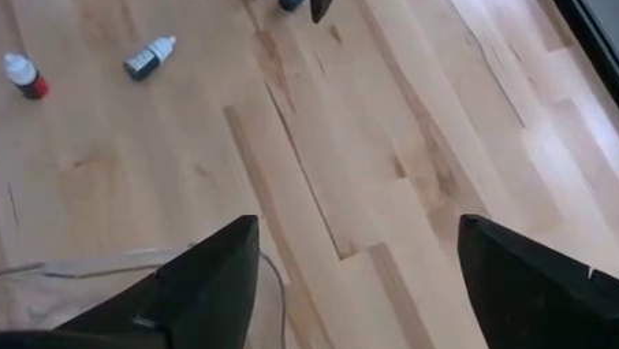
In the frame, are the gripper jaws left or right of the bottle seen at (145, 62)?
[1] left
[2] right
2
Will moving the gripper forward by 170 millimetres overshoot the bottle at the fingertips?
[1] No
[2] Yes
1
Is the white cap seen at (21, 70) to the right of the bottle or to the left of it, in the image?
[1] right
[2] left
2
